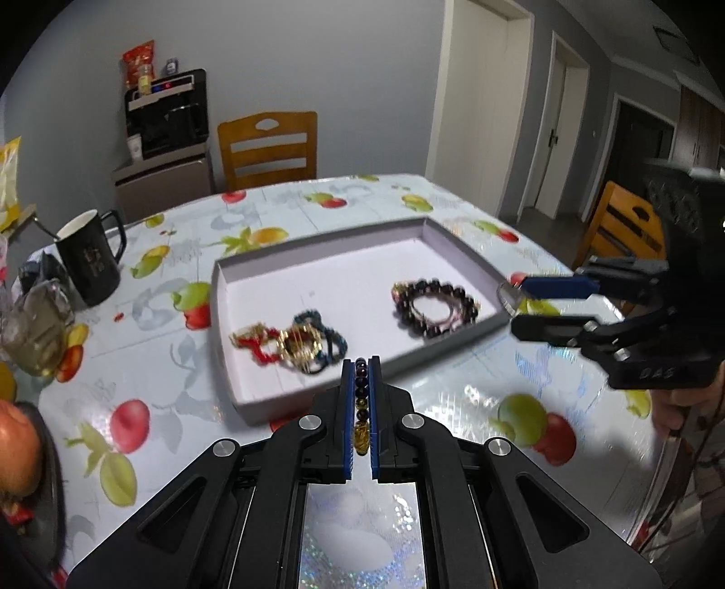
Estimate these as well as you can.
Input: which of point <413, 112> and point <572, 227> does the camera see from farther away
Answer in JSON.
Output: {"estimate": "point <572, 227>"}
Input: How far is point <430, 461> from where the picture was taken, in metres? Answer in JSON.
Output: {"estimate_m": 0.06}
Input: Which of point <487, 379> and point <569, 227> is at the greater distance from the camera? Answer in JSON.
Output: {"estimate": "point <569, 227>"}
